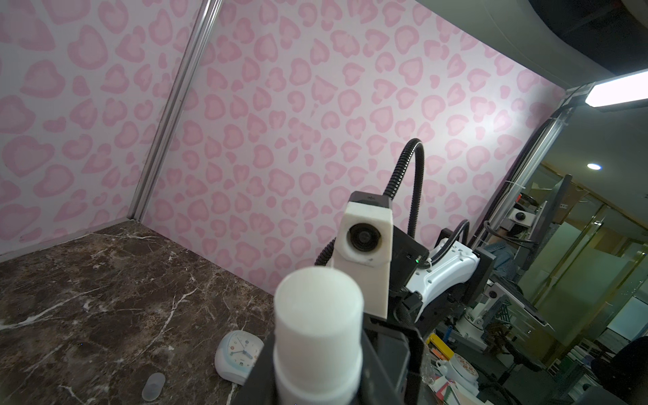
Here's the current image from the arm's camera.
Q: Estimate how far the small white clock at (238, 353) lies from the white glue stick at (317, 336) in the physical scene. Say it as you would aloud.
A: Fifty centimetres
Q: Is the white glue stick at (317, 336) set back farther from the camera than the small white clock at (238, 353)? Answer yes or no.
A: No
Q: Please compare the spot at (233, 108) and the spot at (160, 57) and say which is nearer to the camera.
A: The spot at (160, 57)
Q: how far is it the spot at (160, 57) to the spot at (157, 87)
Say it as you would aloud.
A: Seven centimetres
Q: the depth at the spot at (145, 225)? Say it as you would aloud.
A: Seventy-seven centimetres
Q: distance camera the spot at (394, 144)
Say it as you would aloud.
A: Seventy-two centimetres
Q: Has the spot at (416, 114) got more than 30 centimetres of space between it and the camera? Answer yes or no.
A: Yes
